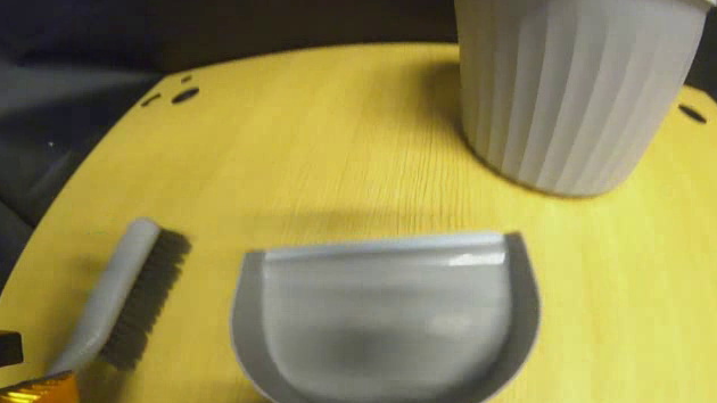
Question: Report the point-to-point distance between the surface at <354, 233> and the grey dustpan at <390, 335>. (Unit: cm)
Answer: 9.2 cm.

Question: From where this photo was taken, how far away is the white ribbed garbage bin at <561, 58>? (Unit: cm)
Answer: 16.7 cm.

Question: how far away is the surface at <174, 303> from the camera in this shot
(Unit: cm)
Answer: 24.4 cm.

